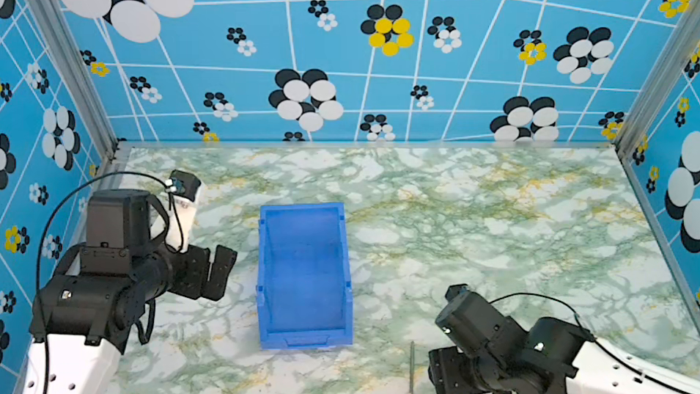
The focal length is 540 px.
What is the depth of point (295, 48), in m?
1.08
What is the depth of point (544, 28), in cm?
104.1
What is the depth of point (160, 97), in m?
1.17
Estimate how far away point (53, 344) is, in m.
0.46
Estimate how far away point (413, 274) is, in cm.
101.6
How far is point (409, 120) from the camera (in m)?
1.22
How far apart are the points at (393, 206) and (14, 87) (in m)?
0.73
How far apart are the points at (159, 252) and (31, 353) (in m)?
0.18
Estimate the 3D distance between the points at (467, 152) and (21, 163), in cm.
89.5
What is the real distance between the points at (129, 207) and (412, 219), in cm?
66.2
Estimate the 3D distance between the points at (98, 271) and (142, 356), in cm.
44.2
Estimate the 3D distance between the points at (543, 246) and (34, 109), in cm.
100.4
